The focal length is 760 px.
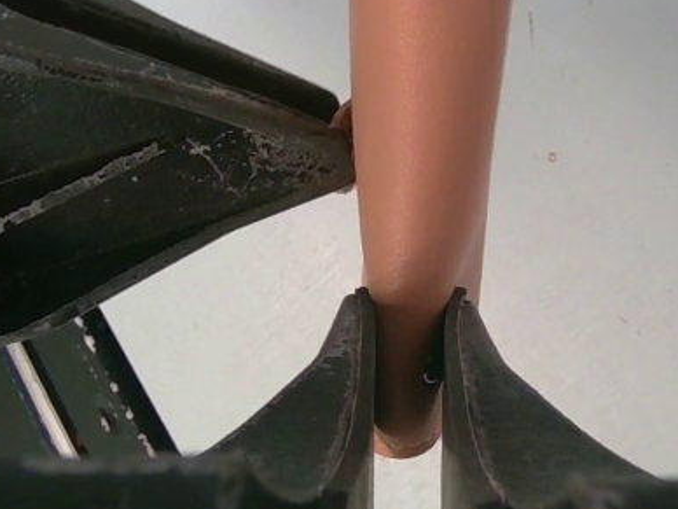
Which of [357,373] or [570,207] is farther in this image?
[570,207]

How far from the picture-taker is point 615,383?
0.981ft

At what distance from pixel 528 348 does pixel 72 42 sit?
0.781 ft

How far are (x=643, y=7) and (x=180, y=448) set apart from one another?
313 millimetres

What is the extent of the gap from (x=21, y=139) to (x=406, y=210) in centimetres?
7.0

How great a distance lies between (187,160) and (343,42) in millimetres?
237

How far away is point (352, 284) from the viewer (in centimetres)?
36.2

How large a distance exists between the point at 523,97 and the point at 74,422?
309mm

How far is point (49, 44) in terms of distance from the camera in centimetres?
12.9

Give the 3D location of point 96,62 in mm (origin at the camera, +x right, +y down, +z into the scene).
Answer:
(-40, -32, 130)

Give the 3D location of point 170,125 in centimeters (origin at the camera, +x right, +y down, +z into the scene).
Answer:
(-3.1, -2.4, 14.3)

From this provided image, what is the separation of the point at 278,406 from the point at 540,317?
0.242m

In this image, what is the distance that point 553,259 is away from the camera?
0.313m

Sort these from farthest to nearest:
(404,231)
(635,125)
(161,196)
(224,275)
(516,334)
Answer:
(224,275) > (516,334) > (635,125) > (161,196) > (404,231)

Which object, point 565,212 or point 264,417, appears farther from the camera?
point 565,212

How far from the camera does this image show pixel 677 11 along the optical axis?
0.288m

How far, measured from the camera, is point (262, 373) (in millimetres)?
387

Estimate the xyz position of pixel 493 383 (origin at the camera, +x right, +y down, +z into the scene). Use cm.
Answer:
(2.1, 1.7, 9.9)

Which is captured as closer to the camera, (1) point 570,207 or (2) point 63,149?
(2) point 63,149

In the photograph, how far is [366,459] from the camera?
0.076 m

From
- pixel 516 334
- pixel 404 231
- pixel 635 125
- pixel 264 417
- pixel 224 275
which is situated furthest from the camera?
pixel 224 275

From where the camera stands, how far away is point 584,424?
1.002ft

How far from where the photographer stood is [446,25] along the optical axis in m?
0.113
